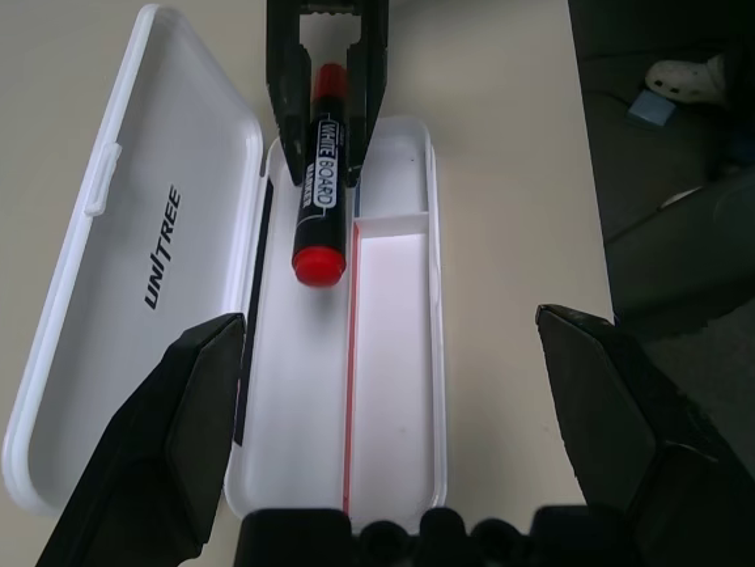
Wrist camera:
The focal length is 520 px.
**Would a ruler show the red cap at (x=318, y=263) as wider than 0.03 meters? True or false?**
false

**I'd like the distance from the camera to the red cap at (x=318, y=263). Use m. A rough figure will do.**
0.18 meters

